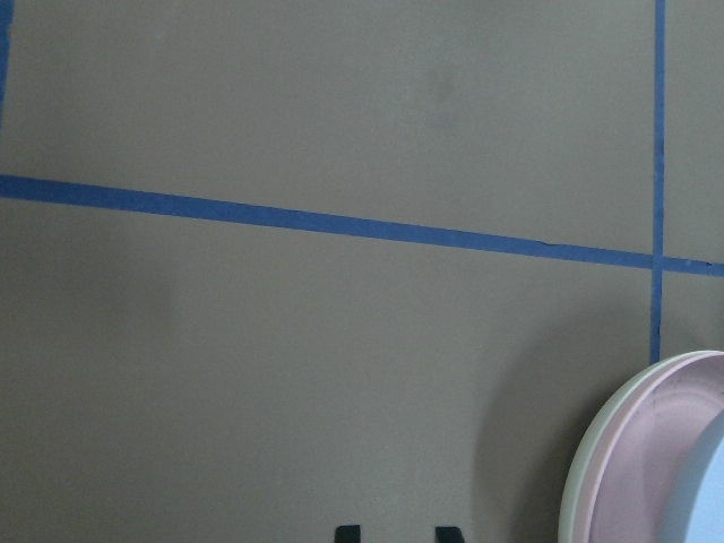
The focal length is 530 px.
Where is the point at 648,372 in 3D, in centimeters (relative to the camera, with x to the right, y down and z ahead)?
(17.7, 6.1, 32.5)

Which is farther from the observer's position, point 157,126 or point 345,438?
point 345,438

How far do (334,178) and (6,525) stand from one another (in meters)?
0.218

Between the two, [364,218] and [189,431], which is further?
[364,218]

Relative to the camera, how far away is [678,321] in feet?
1.223

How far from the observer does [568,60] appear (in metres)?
0.344

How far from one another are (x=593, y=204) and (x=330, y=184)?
18.2cm

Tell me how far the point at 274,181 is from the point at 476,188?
122 mm

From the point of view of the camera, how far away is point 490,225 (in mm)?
318

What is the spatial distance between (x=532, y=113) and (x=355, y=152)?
0.407 ft

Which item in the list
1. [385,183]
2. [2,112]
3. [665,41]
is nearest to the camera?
[2,112]

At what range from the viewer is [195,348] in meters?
0.254

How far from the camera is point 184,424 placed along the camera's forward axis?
251 mm

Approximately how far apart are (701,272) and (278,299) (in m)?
0.313

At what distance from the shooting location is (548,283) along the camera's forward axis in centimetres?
33.2

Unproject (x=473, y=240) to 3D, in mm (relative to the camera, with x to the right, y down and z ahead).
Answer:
(66, -20, 313)

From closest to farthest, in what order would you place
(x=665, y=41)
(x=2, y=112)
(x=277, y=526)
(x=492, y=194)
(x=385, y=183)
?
(x=2, y=112) < (x=277, y=526) < (x=385, y=183) < (x=492, y=194) < (x=665, y=41)

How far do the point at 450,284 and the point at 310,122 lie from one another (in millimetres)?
120

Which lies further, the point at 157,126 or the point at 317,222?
the point at 317,222

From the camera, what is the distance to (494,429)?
0.314 metres

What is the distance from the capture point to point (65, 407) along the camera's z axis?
0.764 feet

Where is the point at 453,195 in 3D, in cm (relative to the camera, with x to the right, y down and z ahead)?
(5.3, -4.7, 30.9)

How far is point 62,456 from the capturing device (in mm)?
232
